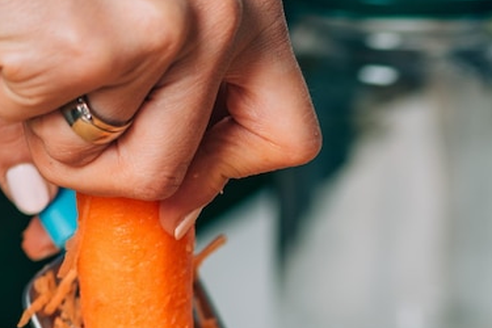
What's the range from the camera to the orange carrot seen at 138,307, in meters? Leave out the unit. 0.649
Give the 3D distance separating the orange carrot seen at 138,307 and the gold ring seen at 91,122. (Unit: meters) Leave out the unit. 0.081
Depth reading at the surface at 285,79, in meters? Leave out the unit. 0.615
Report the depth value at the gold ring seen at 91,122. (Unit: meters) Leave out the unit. 0.586
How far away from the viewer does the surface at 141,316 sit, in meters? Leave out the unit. 0.651
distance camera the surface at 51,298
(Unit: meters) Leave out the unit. 0.662
